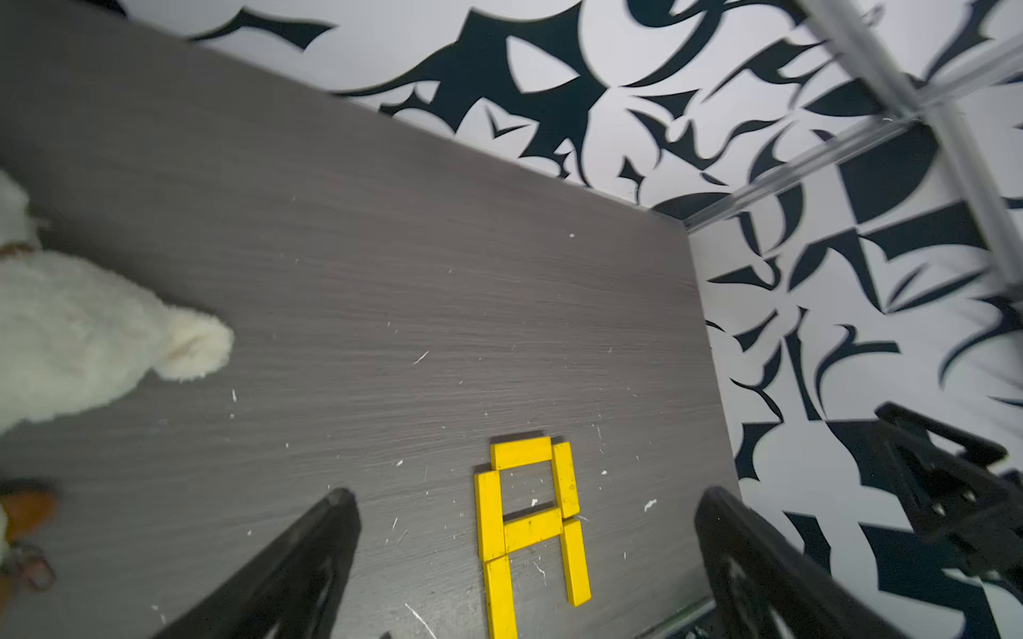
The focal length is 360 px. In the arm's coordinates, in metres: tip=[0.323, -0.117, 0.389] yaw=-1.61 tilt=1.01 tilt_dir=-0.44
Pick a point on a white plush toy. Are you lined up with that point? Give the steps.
White plush toy: at (119, 318)
Where the gripper would land if lowered vertically: (339, 491)
Gap right in the picture ≈ -0.188 m
Gap up in the picture ≈ 0.117 m
Picture right, in the arm's axes = (cos(yaw), sin(yaw)) = (cos(-1.61), sin(-1.61)) = (-0.039, -0.999)
Picture up, in the arm's axes = (-sin(yaw), cos(yaw)) = (0.999, -0.039)
Move = gap right × picture right + gap up × picture up = -0.188 × (-0.039, -0.999) + 0.117 × (0.999, -0.039) = (0.124, 0.183) m
Target = tip + move = (0.323, -0.117) + (0.124, 0.183) = (0.447, 0.066) m
Distance to move = √(0.124² + 0.183²) = 0.221 m
Lined up (within 0.02 m)? 0.221 ≥ 0.02, so no
